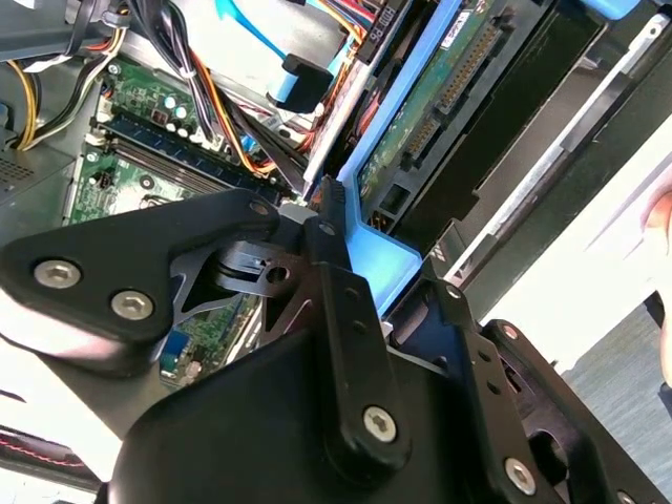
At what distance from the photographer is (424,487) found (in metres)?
0.06

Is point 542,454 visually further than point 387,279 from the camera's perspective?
No

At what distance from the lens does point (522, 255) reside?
0.18 m

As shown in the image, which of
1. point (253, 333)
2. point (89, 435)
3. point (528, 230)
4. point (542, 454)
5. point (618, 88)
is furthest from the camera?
point (253, 333)

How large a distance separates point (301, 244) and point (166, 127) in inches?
9.44

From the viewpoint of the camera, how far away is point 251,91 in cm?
31.2

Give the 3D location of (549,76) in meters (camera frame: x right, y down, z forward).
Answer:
(0.060, -0.048, 0.115)

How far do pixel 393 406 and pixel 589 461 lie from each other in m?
0.05

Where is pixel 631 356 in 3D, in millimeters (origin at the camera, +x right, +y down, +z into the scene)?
(1141, 411, 1579)

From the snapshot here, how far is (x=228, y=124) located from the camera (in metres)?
0.26

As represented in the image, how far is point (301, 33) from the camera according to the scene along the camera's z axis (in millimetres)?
294

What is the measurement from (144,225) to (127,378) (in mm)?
31

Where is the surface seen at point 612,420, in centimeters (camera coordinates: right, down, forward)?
(119.7, 73.7, 177.0)

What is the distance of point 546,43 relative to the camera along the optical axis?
11.1 cm

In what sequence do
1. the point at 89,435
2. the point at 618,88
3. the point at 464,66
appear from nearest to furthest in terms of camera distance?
the point at 89,435
the point at 464,66
the point at 618,88

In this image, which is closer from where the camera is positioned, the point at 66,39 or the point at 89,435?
the point at 89,435

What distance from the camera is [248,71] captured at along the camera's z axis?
30.7 cm

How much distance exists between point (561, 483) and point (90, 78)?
0.34 meters

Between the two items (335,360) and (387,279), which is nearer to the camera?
(335,360)

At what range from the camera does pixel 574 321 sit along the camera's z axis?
425 millimetres

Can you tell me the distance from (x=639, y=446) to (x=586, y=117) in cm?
232.9

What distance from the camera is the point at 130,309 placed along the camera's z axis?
0.214 ft

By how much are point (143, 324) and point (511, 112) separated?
0.11m
